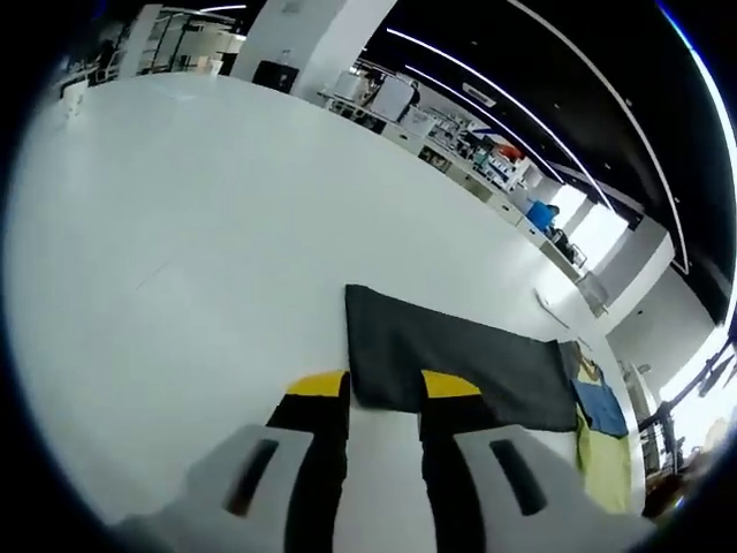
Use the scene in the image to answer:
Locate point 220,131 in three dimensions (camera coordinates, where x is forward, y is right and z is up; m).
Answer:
(0.270, -0.247, 0.214)

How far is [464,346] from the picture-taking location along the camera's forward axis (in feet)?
0.650

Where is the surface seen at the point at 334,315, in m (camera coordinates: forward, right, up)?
(0.156, -0.030, -0.029)

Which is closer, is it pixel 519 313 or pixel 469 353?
pixel 469 353

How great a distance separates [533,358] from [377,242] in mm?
238

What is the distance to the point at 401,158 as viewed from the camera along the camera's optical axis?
666mm

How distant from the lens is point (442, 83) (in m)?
4.506

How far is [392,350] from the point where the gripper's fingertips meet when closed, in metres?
0.033

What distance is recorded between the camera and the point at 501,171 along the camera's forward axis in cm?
487.5

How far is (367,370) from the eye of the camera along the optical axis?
135mm

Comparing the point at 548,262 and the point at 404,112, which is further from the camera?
the point at 404,112

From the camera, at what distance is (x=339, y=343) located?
14.2cm

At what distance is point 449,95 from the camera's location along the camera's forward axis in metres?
4.886

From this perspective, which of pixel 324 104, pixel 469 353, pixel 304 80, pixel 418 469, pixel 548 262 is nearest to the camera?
pixel 418 469

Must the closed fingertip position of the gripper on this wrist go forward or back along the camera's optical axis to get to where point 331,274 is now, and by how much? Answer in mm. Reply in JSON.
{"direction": "forward", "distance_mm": 57}

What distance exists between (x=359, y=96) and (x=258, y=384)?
239.6cm

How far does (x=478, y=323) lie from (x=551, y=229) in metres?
2.691

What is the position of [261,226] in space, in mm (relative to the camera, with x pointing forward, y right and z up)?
(179, -96, 36)

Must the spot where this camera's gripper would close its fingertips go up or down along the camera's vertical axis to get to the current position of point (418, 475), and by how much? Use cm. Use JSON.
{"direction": "down", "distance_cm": 6.3}

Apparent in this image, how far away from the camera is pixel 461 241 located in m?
0.391

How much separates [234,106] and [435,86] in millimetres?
6436

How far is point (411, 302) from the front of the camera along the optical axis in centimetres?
20.6

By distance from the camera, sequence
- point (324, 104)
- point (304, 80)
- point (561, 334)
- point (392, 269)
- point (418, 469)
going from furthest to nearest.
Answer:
1. point (324, 104)
2. point (304, 80)
3. point (561, 334)
4. point (392, 269)
5. point (418, 469)

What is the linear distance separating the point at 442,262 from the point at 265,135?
0.349 metres

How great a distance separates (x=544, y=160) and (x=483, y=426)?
7335 mm

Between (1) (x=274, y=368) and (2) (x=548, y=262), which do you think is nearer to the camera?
(1) (x=274, y=368)

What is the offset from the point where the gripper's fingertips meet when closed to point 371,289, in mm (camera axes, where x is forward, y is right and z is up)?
(67, -4, 35)
